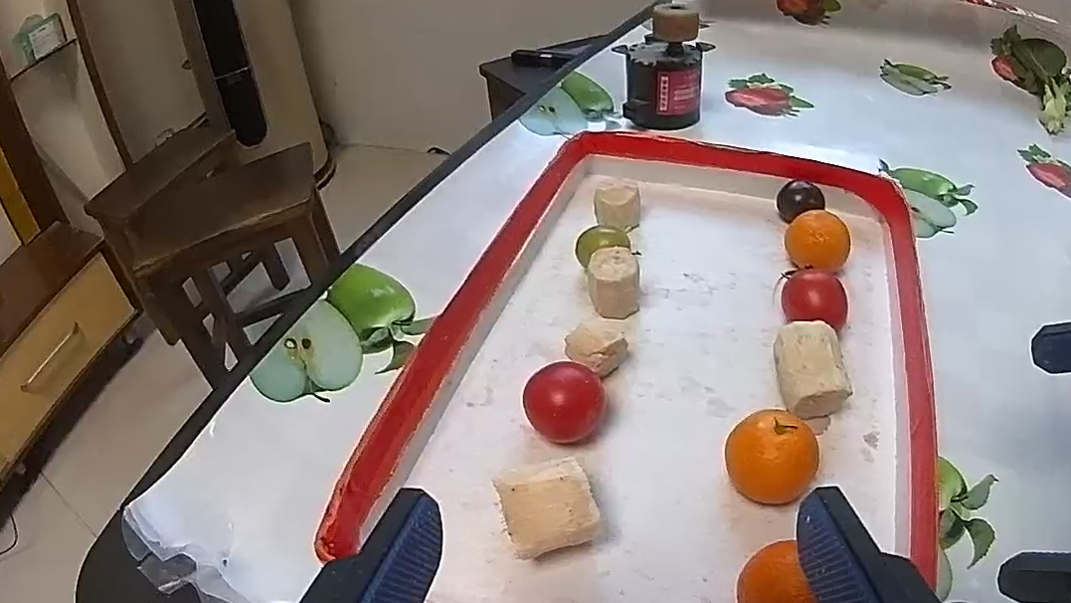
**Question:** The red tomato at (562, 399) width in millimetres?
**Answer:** 31 mm

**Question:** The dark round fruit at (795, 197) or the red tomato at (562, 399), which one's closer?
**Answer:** the red tomato

